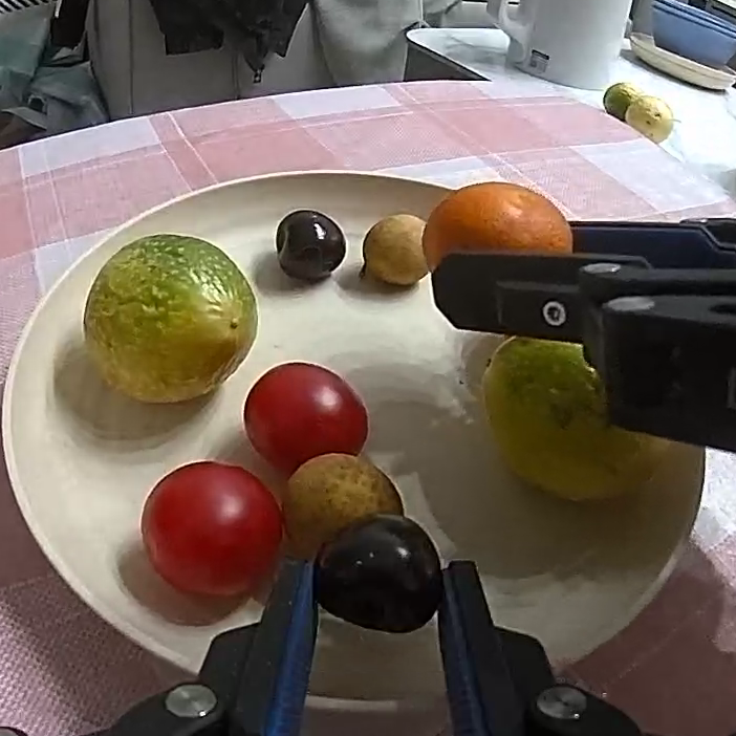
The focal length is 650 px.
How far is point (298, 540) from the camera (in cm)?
14.9
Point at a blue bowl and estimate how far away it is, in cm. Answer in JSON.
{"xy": [688, 30], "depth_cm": 81.6}
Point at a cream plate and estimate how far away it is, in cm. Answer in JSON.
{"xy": [565, 575], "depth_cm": 16.3}
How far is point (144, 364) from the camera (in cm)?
16.5
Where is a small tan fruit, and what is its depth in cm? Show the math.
Position in the image: (332, 494)
Opposite edges: (284, 520), (382, 474)
Apparent span = √((382 - 284)² + (520 - 474)²) = 108 px
True span ≈ 2.5 cm
Distance = focal length · true span / apparent span = 650 · 2.5 / 108 = 15.0 cm
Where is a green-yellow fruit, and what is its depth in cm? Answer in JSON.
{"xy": [170, 304], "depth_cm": 16.0}
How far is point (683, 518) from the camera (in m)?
0.152
